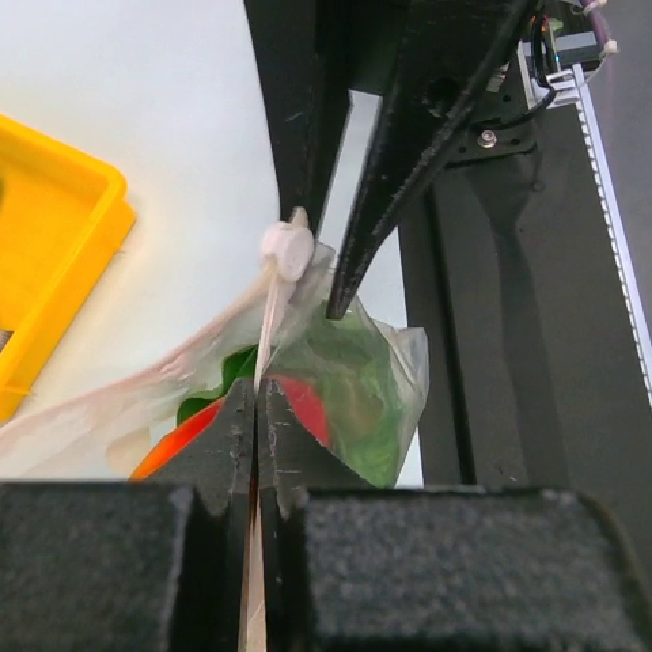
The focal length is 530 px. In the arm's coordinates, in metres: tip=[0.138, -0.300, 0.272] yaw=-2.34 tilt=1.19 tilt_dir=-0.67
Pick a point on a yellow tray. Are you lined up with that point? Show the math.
Yellow tray: at (33, 257)
Going straight down, the gripper lands at: (337, 450)
Error right in the image ≈ -0.279 m
Error up in the image ≈ 0.185 m
Image right, in the arm's axes = (cos(yaw), sin(yaw)) = (cos(-2.34), sin(-2.34)) = (-0.696, -0.718)
Image up, in the arm's axes = (-sin(yaw), cos(yaw)) = (0.718, -0.696)
Move = error right * image right + error up * image up = -0.279 * (-0.696, -0.718) + 0.185 * (0.718, -0.696) = (0.327, 0.072) m
Goal = tip + move = (0.138, -0.300) + (0.327, 0.072) = (0.465, -0.228) m
Length of the move = sqrt(0.327^2 + 0.072^2) = 0.335 m
Lined up (within 0.02 m)? 0.335 >= 0.02, so no
